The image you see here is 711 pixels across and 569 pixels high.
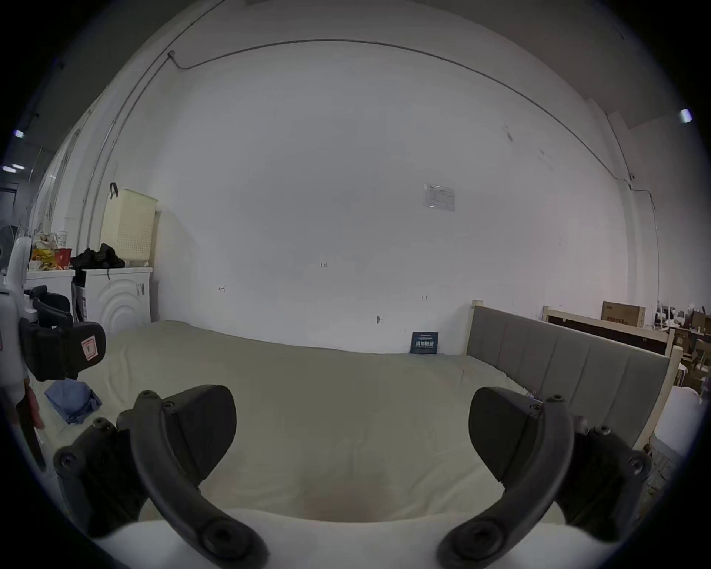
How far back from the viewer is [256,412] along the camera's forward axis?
0.484 meters

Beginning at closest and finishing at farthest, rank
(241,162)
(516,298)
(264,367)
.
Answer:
(264,367), (241,162), (516,298)

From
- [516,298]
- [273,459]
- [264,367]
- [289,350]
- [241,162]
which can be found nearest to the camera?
[273,459]

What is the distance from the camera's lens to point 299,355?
0.968 m

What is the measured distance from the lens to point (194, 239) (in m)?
1.116

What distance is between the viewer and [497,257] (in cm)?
122.6

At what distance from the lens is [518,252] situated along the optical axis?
4.053 ft

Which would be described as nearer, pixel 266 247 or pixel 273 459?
pixel 273 459

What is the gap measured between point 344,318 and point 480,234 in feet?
3.387

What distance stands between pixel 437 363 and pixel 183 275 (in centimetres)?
167.3

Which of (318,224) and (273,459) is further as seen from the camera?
(318,224)

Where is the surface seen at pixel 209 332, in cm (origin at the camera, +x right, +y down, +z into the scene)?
(-88.4, 28.6, 105.7)

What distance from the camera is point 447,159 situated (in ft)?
3.873

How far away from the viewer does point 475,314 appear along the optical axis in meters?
1.122

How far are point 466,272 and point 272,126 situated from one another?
64.02 inches

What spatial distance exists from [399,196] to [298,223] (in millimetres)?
615

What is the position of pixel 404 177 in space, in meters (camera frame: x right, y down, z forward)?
(0.304, -0.663, 1.174)

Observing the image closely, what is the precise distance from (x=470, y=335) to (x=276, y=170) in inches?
61.70

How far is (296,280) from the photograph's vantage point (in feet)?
3.821

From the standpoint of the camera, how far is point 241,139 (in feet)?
3.611

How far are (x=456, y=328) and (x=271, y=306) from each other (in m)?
1.145

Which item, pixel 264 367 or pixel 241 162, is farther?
pixel 241 162

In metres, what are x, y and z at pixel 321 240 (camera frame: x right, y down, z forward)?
(-0.191, -0.248, 1.164)
